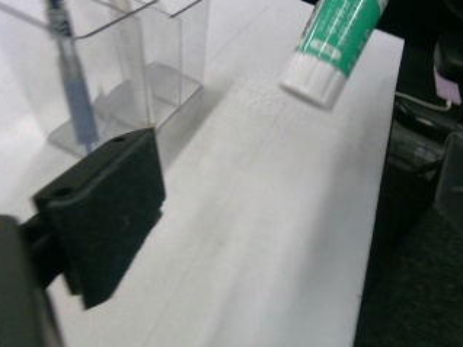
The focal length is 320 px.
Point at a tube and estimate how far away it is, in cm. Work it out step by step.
Location: (342, 22)
Edges: (304, 29), (357, 56)
Size in pixels = sqrt((357 - 304)^2 + (56 - 29)^2) = 59 px
Real size ≈ 2.4 cm
Distance = focal length * real size / size in pixels = 320 * 2.4 / 59 = 13.0 cm
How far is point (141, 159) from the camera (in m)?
0.08
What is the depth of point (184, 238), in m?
0.20
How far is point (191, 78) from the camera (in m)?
0.27
